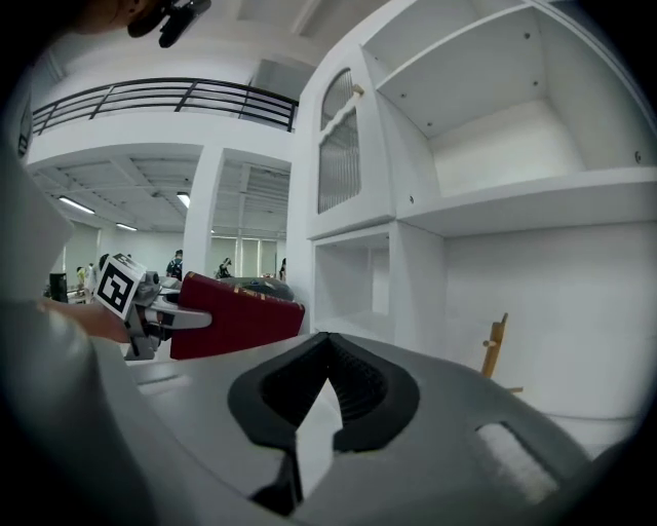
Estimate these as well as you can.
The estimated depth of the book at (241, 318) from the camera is 21 cm.
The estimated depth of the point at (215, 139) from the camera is 113 cm.
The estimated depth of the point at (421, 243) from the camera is 27 cm.
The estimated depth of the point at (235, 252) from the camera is 505 cm.
